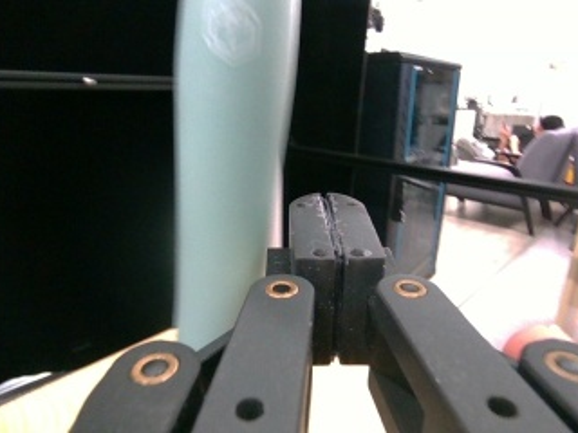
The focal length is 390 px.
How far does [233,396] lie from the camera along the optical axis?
50mm

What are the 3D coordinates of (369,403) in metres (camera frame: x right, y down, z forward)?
(0.097, 0.226, 0.469)

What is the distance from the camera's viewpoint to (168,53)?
1185mm

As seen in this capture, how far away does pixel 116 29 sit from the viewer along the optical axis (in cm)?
107.6

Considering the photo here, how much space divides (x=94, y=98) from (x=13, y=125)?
202 millimetres

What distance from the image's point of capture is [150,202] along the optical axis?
1234 millimetres

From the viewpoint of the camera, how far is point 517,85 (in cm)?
402.2

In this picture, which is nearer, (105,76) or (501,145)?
(105,76)

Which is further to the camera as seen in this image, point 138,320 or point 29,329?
point 138,320

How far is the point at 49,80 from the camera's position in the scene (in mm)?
953

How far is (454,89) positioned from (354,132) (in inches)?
30.07

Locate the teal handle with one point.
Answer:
(232, 181)

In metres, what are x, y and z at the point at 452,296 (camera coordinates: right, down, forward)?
(0.854, 0.420, 2.017)

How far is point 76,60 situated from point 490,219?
10.221 feet

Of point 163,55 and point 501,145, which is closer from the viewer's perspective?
point 163,55

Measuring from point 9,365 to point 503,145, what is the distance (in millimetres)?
3873

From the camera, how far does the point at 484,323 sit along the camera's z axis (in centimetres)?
178.1

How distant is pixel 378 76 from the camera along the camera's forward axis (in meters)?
1.40
